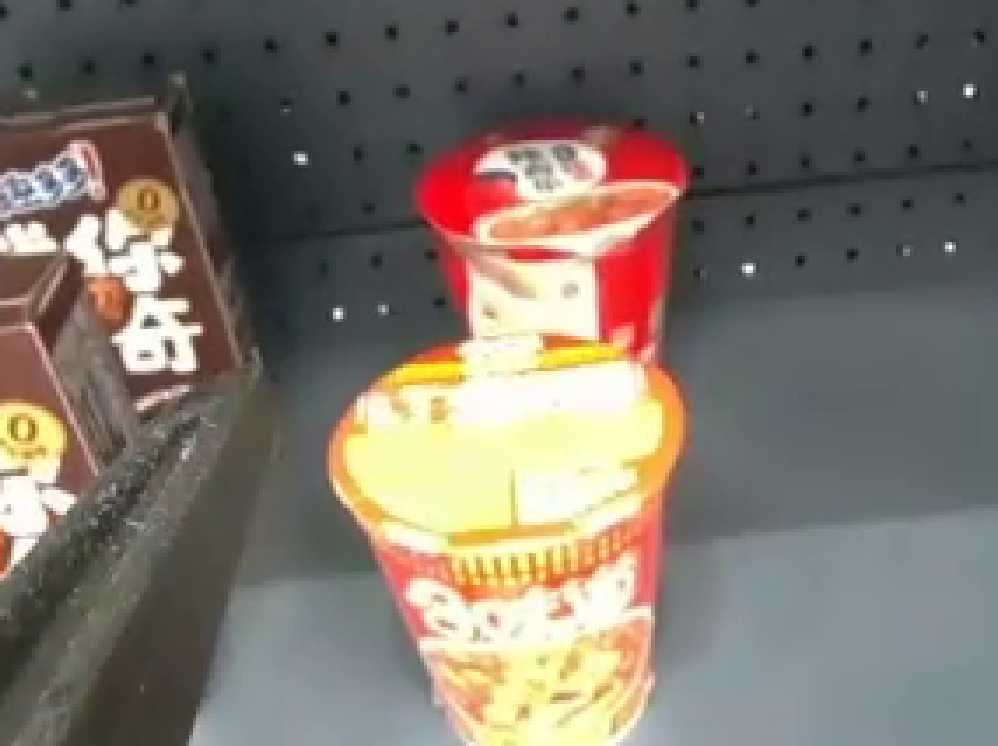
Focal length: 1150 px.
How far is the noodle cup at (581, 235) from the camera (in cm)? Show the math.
Physical span ≈ 8.7 cm
Opposite edges: (422, 212), (668, 248)
Apparent span = √((668 - 422)² + (248 - 212)²) = 249 px
Depth = focal length · physical span / apparent span = 1150 · 8.7 / 249 = 40.2 cm
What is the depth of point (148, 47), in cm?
44.2
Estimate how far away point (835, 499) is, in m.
0.430
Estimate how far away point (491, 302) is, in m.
0.416
